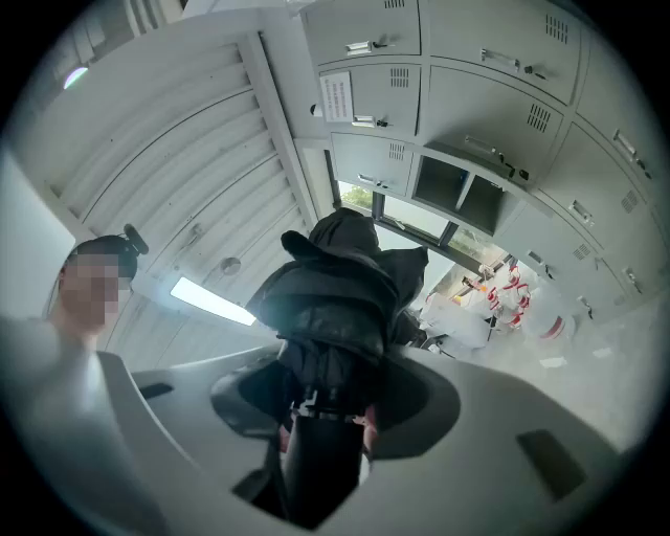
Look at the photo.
In this image, the depth of the black folded umbrella at (340, 305) is roughly nine centimetres.
Between point (227, 222) and point (407, 226), the one closer to the camera is point (227, 222).
The camera sees point (195, 312) at a depth of one hundred forty-five centimetres.
As the crow flies, point (439, 312) to point (227, 222) is two hundred fifty-three centimetres.
The range from the camera to point (471, 247) is one hundred thirty-eight centimetres.
